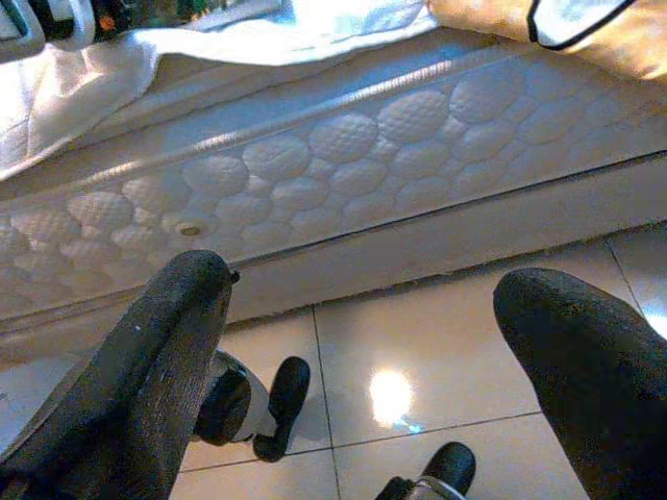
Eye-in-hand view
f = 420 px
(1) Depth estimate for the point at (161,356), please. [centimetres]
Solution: Approximately 6.6 cm.
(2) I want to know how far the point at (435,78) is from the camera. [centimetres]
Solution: Looks like 35.7 cm.
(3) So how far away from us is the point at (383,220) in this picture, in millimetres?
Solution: The depth is 527 mm.
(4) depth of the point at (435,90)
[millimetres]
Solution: 366 mm.
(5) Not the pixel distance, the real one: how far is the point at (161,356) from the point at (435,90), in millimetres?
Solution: Looks like 357 mm.
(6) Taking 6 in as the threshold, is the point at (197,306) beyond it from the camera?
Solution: nope
